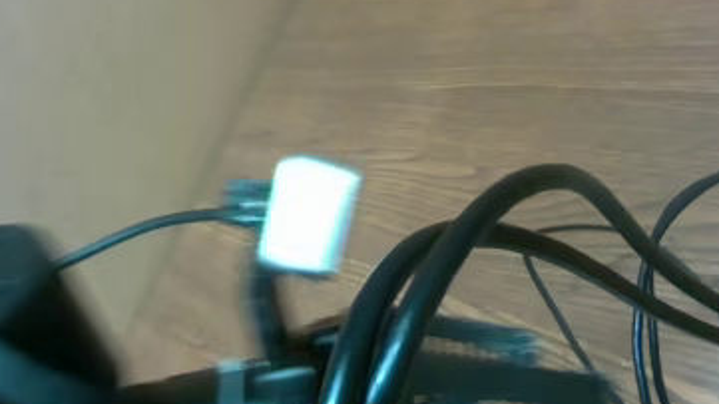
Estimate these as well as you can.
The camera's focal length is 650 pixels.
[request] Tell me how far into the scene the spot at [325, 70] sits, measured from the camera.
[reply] It's roughly 34.0 in from the lens.
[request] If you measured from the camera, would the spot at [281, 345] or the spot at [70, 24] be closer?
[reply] The spot at [281, 345] is closest.
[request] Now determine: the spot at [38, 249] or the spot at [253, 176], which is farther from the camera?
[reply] I'd go with the spot at [253, 176].
